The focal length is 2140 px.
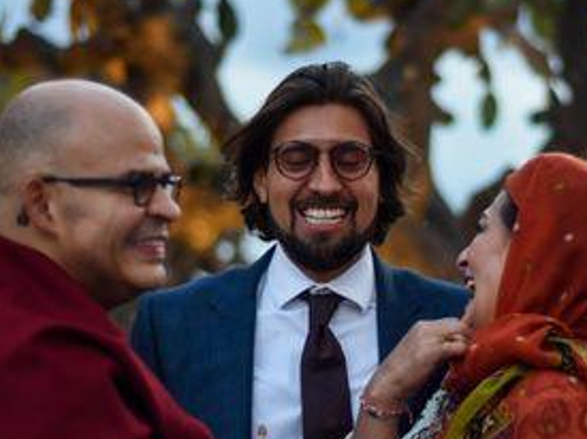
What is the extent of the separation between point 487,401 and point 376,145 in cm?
87

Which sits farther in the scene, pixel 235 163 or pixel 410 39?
pixel 410 39

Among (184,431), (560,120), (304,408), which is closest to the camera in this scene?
(184,431)

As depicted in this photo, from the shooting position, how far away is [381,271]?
3793 millimetres

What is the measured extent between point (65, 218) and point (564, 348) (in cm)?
72

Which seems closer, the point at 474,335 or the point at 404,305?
the point at 474,335

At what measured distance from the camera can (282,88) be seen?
3.75 m

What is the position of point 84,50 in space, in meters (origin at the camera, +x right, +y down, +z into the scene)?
(-1.07, -0.87, 10.97)

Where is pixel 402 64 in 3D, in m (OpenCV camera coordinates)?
(0.56, -0.80, 11.09)

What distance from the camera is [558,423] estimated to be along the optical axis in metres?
2.87

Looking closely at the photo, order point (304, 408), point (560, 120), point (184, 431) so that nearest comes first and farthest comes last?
1. point (184, 431)
2. point (304, 408)
3. point (560, 120)

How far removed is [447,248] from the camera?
10.5 metres

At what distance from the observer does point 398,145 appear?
3778 millimetres

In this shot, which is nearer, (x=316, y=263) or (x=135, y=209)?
(x=135, y=209)

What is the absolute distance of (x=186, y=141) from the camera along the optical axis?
52.5ft

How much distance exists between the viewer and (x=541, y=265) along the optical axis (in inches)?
119

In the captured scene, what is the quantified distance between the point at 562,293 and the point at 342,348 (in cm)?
74

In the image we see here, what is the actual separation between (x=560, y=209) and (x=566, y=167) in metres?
0.09

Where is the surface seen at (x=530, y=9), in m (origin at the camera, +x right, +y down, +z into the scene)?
(1.26, -1.11, 11.34)

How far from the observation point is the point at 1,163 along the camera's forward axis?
2786mm

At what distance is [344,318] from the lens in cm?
372

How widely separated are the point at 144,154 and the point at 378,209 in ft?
3.63

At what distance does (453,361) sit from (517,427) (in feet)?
0.88
